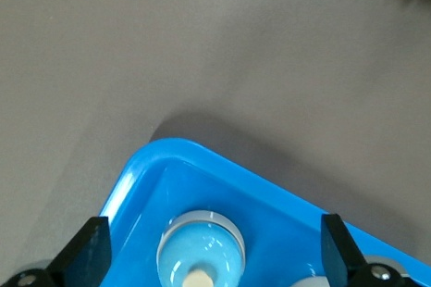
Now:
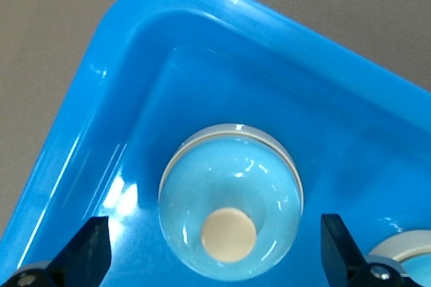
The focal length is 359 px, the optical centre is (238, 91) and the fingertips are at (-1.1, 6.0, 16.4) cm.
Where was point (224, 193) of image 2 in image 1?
[196, 259]
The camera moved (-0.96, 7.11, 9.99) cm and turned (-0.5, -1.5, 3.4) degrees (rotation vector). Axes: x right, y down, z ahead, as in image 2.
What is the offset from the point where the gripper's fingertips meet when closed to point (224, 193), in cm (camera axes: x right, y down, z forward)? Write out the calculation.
Same point in image 1: (196, 259)
Lens distortion: small
With the camera's turn undone = (196, 259) rotated by (0.5, 1.5, -3.4) degrees = (216, 257)
Parallax in y = 257 - 193 = 64 px
Pixels from centre = 257 - 91 = 166 px
Depth = (focal length * move down - pixels from centre * move ahead) / parallax = (359 * 7.11 - 166 * 9.99) / 64 = (2552.49 - 1658.34) / 64 = 894.15 / 64 = 14.0 cm
Right of the camera = (x - centre x) * depth / focal length = (224 - 238) * 14.0 / 359 = -0.5 cm
Down from the camera = (y - centre y) * depth / focal length = (193 - 91) * 14.0 / 359 = 4.0 cm
From the fingertips = (right, down, depth) - fingertips = (-0.5, 4.0, 14.0) - (-1.1, 6.0, 16.4) = (0.6, -2.0, -2.4) cm
Is that point where the fingertips would close? no
